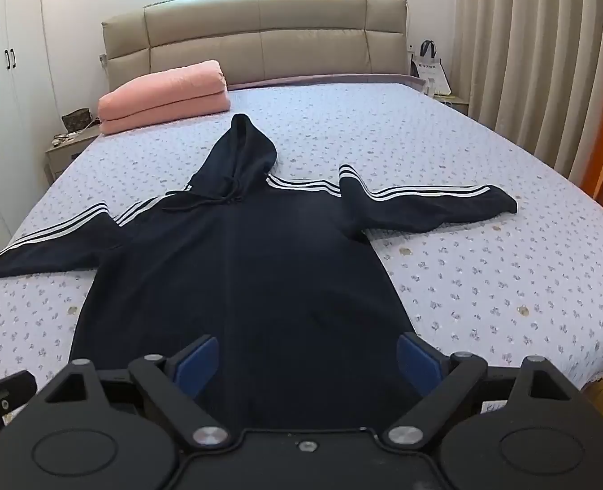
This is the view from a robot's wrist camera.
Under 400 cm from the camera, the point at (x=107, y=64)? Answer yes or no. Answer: yes
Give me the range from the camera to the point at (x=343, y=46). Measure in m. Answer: About 1.827 m from the camera.
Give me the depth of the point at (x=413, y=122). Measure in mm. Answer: 1215 mm or so.
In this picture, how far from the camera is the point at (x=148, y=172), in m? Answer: Looks like 0.894 m.
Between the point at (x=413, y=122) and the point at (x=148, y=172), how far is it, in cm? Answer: Somewhere around 97.8 cm.
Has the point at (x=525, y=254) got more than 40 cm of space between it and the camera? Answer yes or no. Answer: yes
